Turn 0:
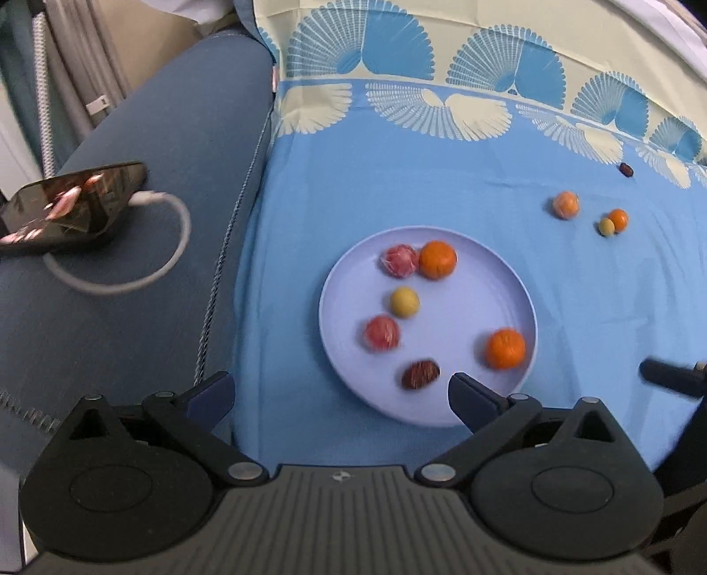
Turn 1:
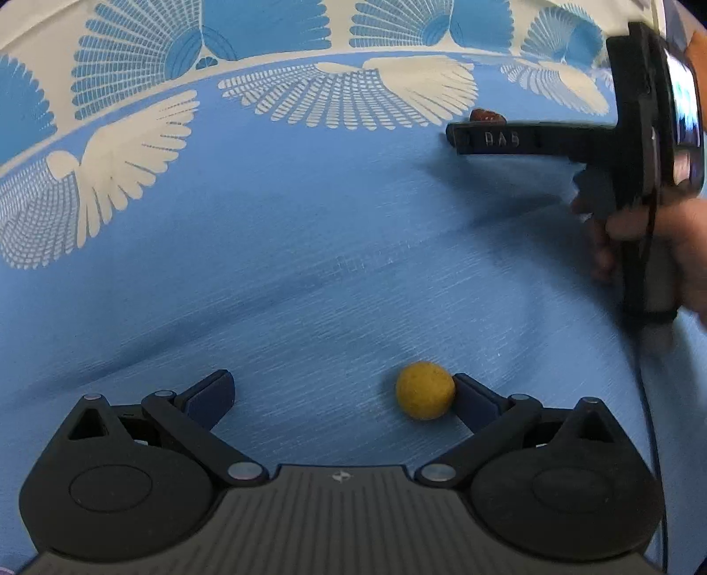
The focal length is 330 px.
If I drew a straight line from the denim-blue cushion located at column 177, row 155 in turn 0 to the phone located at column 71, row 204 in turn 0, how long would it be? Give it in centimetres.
10.6 cm
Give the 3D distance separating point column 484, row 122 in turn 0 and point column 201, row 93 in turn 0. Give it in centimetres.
45.5 cm
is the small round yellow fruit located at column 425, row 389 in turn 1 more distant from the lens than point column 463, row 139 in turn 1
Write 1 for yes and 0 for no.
0
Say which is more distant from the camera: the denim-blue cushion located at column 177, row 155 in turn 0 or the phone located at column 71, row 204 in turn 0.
the denim-blue cushion
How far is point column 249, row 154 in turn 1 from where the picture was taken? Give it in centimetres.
21.8 cm
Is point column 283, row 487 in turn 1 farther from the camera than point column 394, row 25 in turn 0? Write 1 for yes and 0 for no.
0
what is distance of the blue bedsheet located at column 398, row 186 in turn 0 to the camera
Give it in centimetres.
40.3 cm
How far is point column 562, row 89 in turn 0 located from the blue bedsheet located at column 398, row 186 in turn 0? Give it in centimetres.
49.0 cm
